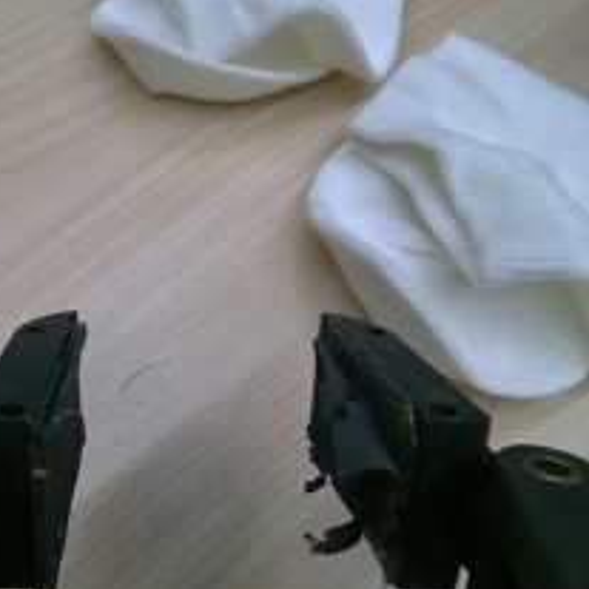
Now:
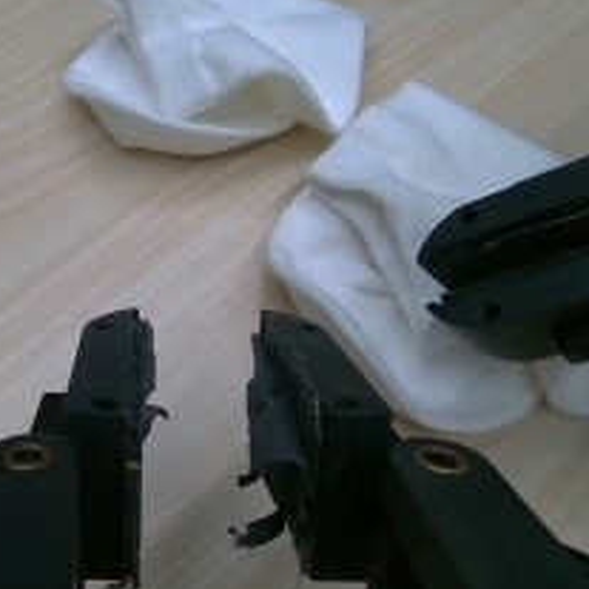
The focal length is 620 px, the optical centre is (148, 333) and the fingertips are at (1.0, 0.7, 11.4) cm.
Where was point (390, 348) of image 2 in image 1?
[443, 308]
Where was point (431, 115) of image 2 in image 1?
[476, 66]
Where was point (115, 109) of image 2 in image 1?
[145, 49]
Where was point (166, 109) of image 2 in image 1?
[198, 51]
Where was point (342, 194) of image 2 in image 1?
[386, 149]
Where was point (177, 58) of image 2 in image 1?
out of view
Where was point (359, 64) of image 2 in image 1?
[400, 10]
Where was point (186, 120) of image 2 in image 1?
[220, 62]
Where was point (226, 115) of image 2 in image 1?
[260, 58]
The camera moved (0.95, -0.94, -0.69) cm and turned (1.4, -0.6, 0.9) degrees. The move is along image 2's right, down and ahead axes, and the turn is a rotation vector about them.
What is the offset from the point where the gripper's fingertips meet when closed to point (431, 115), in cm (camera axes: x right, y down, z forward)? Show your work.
In image 1: (476, 66)
Lens distortion: small
Corrected for the turn = (476, 66) rotated by (-1.4, 0.6, -0.9) degrees = (477, 77)
Shift in x = 477 - 431 = 46 px
Pixels from centre = 477 - 148 = 329 px
Depth = (focal length × move right - pixels from centre × move ahead) / shift = (620 × 0.95 - 329 × (-0.69)) / 46 = (589 - (-227.01)) / 46 = 816.01 / 46 = 17.7 cm
Right of the camera = (x - centre x) × depth / focal length = (431 - 148) × 17.7 / 620 = 8.1 cm
Down from the camera = (y - centre y) × depth / focal length = (115 - 333) × 17.7 / 620 = -6.2 cm
From the fingertips = (right, down, depth) - fingertips = (8.1, -6.2, 17.7) - (1.0, 0.7, 11.4) = (7.1, -6.9, 6.3) cm
Between the fingers? no
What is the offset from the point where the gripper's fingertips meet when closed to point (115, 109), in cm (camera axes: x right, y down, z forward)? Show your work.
In image 1: (145, 49)
Lens distortion: small
Corrected for the turn = (145, 49) rotated by (-1.4, 0.6, -0.9) degrees = (147, 67)
Shift in y = 67 - 109 = -42 px
Pixels from centre = 67 - 333 = -266 px
Depth = (focal length × move down - pixels from centre × move ahead) / shift = (620 × (-0.94) - (-266) × (-0.69)) / (-42) = (-582.8 - 183.54) / (-42) = -766.34 / (-42) = 18.2 cm
Right of the camera = (x - centre x) × depth / focal length = (115 - 148) × 18.2 / 620 = -1.0 cm
Down from the camera = (y - centre y) × depth / focal length = (109 - 333) × 18.2 / 620 = -6.6 cm
From the fingertips = (right, down, depth) - fingertips = (-1.0, -6.6, 18.2) - (1.0, 0.7, 11.4) = (-2.0, -7.3, 6.8) cm
Between the fingers? no
